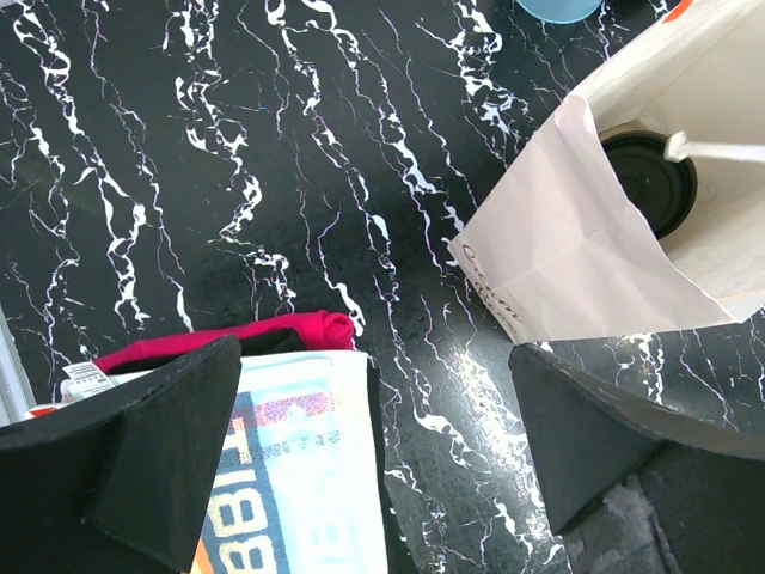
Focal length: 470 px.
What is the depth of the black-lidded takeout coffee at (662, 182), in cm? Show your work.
Real size ≈ 7.7 cm
Opposite edges: (626, 131), (686, 215)
Size in pixels = √((686 − 626)² + (215 − 131)²) = 103 px
Distance = focal length × real size / size in pixels = 470 × 7.7 / 103 = 35.1 cm
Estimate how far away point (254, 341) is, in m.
0.382
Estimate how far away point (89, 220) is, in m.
0.429
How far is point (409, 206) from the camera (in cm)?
44.9
